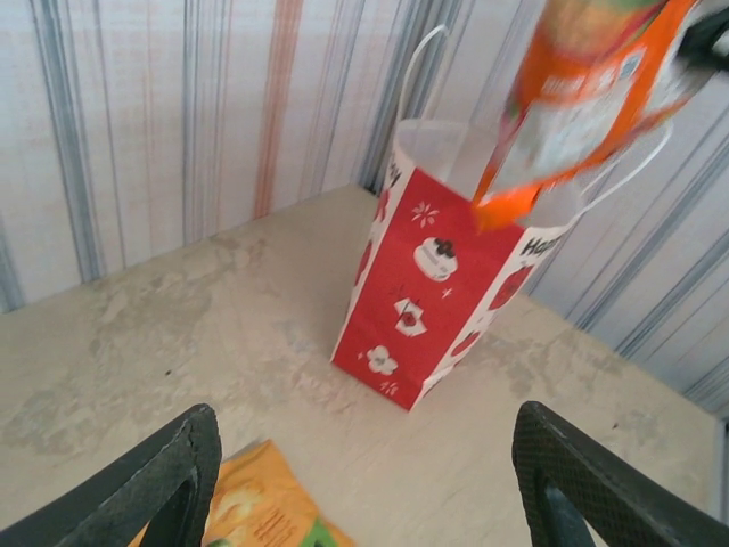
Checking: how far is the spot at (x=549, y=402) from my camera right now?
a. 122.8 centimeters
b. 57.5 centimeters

b

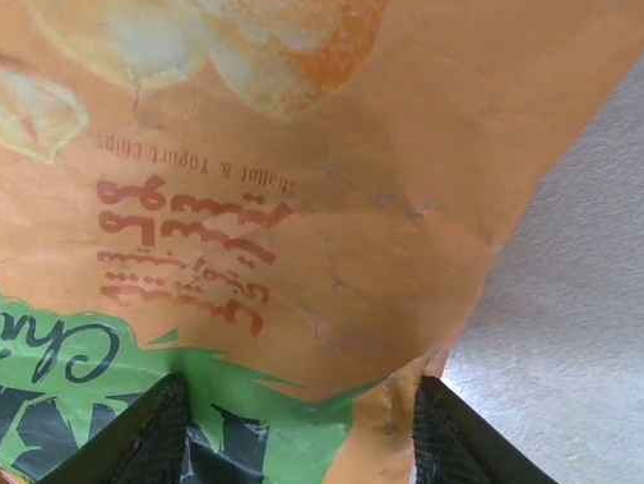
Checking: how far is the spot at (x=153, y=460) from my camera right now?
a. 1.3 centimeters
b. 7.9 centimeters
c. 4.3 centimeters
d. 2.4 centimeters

b

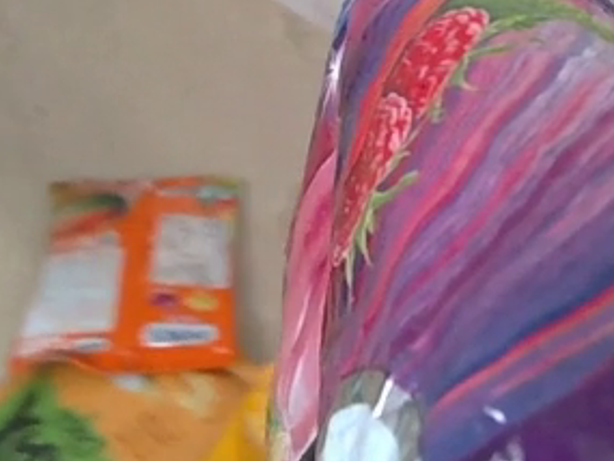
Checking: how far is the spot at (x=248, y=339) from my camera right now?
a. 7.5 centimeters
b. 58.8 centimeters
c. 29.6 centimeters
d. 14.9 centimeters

b

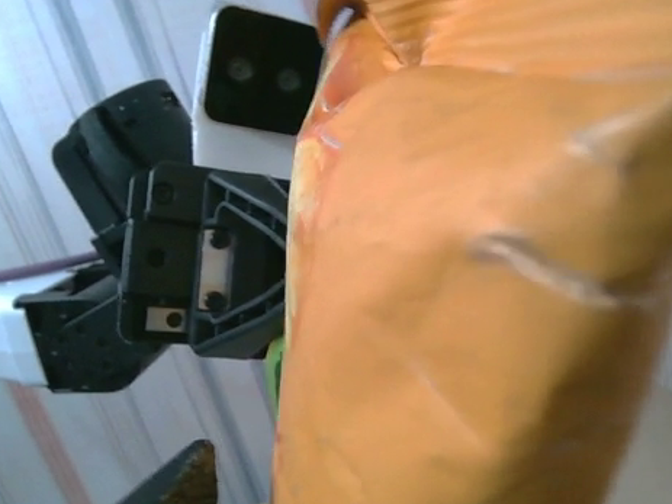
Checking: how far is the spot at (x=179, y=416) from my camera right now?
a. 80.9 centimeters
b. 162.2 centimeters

a

